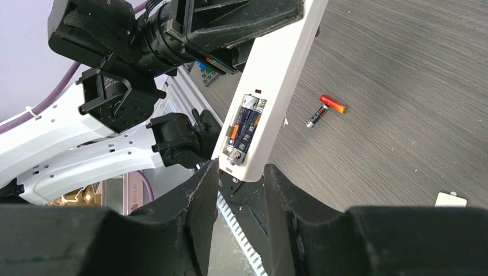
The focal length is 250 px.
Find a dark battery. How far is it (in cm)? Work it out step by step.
Position in the image: (236, 157)
Opposite edges: (233, 164), (265, 100)
Apparent size = √((265 - 233)² + (164 - 100)²) = 72 px
Physical size ≈ 4.9 cm
Distance = focal length × physical size / apparent size = 250 × 4.9 / 72 = 17.0 cm
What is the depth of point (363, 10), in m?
0.347
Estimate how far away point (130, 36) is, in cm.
23.9
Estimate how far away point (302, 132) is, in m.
0.397
